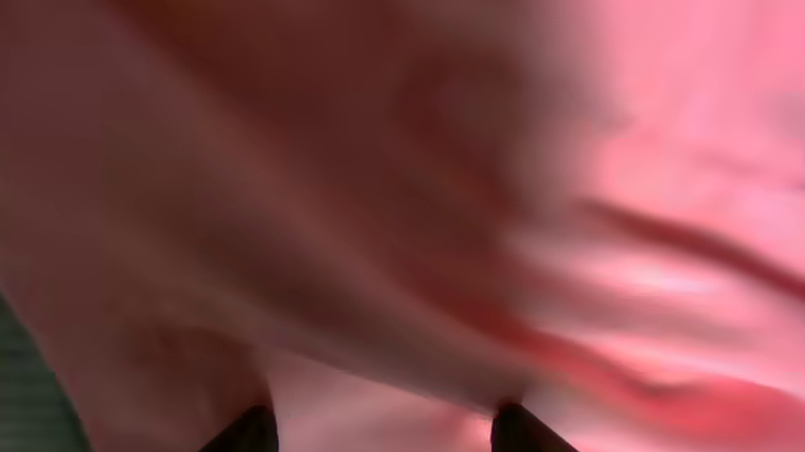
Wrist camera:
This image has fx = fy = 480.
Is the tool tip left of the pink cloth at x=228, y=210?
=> No
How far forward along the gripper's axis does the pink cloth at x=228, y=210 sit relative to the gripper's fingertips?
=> About 7 mm
